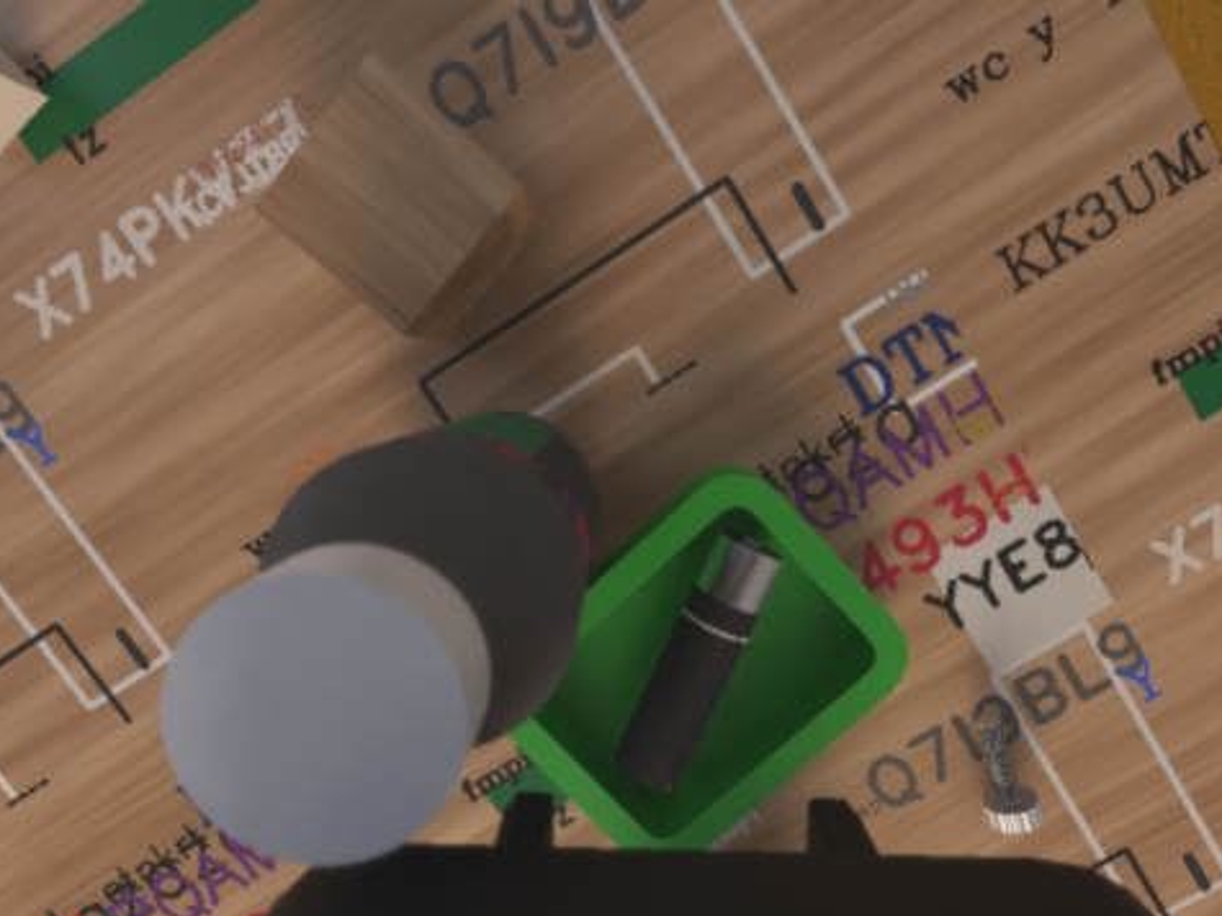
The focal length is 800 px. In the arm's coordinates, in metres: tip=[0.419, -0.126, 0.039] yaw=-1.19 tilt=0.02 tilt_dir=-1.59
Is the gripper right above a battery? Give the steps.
Battery: at (698, 659)
Where the gripper would land: (662, 703)
Error right in the image ≈ 0.009 m
Error up in the image ≈ 0.012 m
Image right, in the arm's axes = (cos(yaw), sin(yaw)) = (cos(-1.19), sin(-1.19)) = (0.372, -0.928)
Image up, in the arm's axes = (-sin(yaw), cos(yaw)) = (0.928, 0.372)
Move = error right * image right + error up * image up = 0.009 * (0.372, -0.928) + 0.012 * (0.928, 0.372) = (0.014, -0.004) m
Target = tip + move = (0.419, -0.126) + (0.014, -0.004) = (0.433, -0.130) m
Length of the move = sqrt(0.014^2 + (-0.004)^2) = 0.015 m
Lined up (within 0.02 m)? 0.015 < 0.02, so yes
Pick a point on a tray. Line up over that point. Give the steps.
Tray: at (767, 696)
Where the gripper would land: (662, 703)
Error right in the image ≈ 0.030 m
Error up in the image ≈ -0.004 m
Image right, in the arm's axes = (cos(yaw), sin(yaw)) = (cos(-1.19), sin(-1.19)) = (0.372, -0.928)
Image up, in the arm's axes = (-sin(yaw), cos(yaw)) = (0.928, 0.372)
Move = error right * image right + error up * image up = 0.030 * (0.372, -0.928) + (-0.004) * (0.928, 0.372) = (0.007, -0.029) m
Target = tip + move = (0.419, -0.126) + (0.007, -0.029) = (0.426, -0.155) m
Length of the move = sqrt(0.007^2 + (-0.029)^2) = 0.030 m
Lined up to begin with (within 0.02 m)? 0.030 >= 0.02, so no
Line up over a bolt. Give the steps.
Bolt: at (1004, 793)
Where the gripper would land: (662, 703)
Error right in the image ≈ 0.092 m
Error up in the image ≈ -0.028 m
Image right, in the arm's axes = (cos(yaw), sin(yaw)) = (cos(-1.19), sin(-1.19)) = (0.372, -0.928)
Image up, in the arm's axes = (-sin(yaw), cos(yaw)) = (0.928, 0.372)
Move = error right * image right + error up * image up = 0.092 * (0.372, -0.928) + (-0.028) * (0.928, 0.372) = (0.008, -0.096) m
Target = tip + move = (0.419, -0.126) + (0.008, -0.096) = (0.427, -0.222) m
Length of the move = sqrt(0.008^2 + (-0.096)^2) = 0.096 m
Lined up to begin with (within 0.02 m)? 0.096 >= 0.02, so no
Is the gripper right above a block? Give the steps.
Block: at (400, 204)
Where the gripper would land: (662, 703)
Error right in the image ≈ -0.057 m
Error up in the image ≈ 0.114 m
Image right, in the arm's axes = (cos(yaw), sin(yaw)) = (cos(-1.19), sin(-1.19)) = (0.372, -0.928)
Image up, in the arm's axes = (-sin(yaw), cos(yaw)) = (0.928, 0.372)
Move = error right * image right + error up * image up = -0.057 * (0.372, -0.928) + 0.114 * (0.928, 0.372) = (0.085, 0.095) m
Target = tip + move = (0.419, -0.126) + (0.085, 0.095) = (0.504, -0.031) m
Length of the move = sqrt(0.085^2 + 0.095^2) = 0.127 m
Lined up (within 0.02 m)? 0.127 >= 0.02, so no
